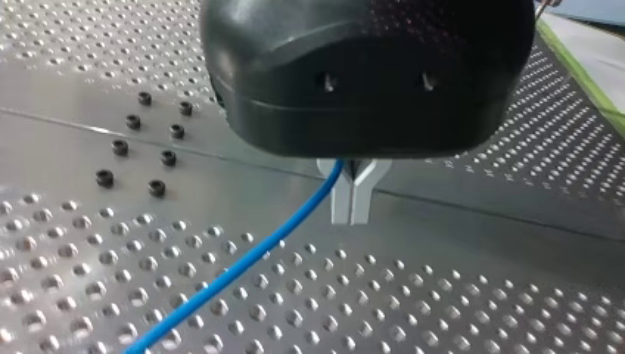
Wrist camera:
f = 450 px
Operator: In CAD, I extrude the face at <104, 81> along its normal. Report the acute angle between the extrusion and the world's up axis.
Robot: 0°.
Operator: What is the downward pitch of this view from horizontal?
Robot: 39°.
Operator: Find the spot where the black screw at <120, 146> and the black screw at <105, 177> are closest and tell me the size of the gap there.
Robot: 0.9 inches.
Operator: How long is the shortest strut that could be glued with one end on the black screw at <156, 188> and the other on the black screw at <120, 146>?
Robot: 1.3 inches.
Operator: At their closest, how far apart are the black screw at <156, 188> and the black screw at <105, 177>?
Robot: 0.8 inches.
